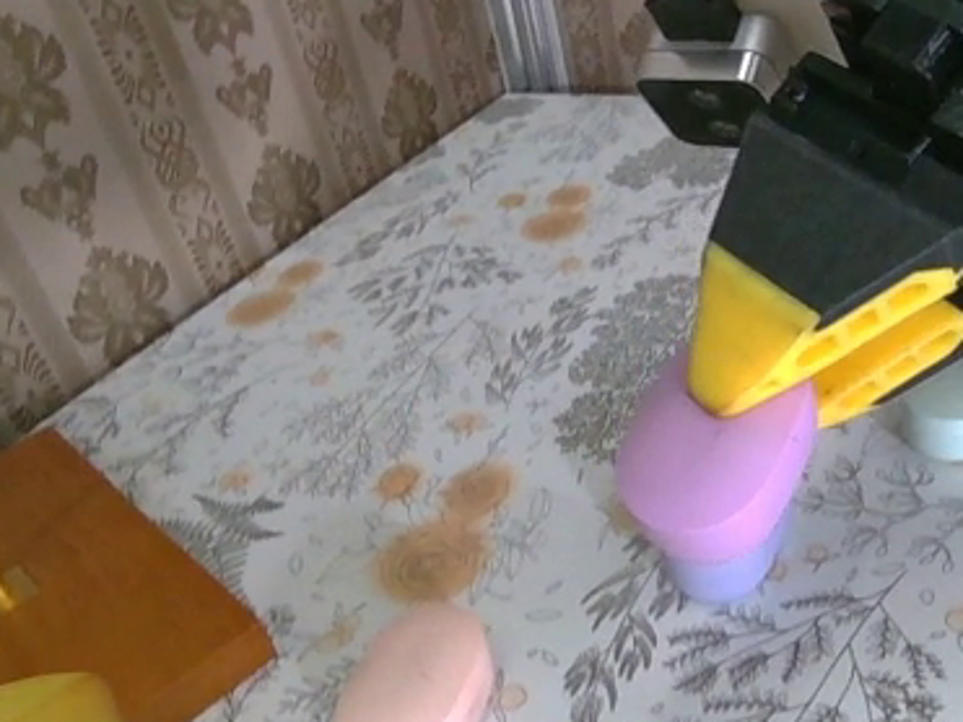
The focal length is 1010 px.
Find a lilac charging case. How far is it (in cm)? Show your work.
Position in the image: (707, 481)
Edge pixels: (621, 444), (790, 503)
Span in pixels = √((790 - 621)² + (503 - 444)²) = 179 px
Real span ≈ 4.3 cm
Distance = focal length × real span / span in pixels = 1010 × 4.3 / 179 = 24.3 cm
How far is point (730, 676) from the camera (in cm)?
32.6
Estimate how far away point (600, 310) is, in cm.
53.3
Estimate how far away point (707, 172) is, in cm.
65.6
